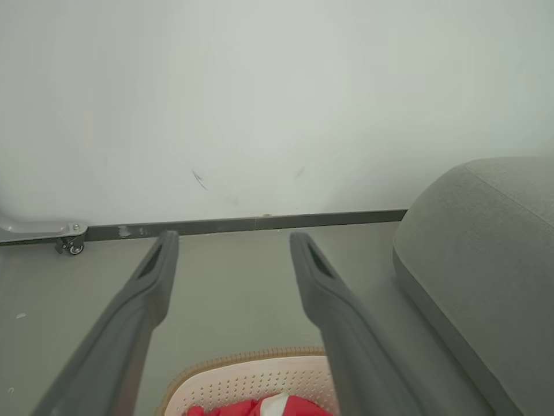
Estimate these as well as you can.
The camera sees pixel [183, 221] at a depth of 74 centimeters.
The camera's distance to pixel [528, 126] comes out to 86 centimeters.
Pixel [43, 200] has a depth from the camera of 58 centimeters.
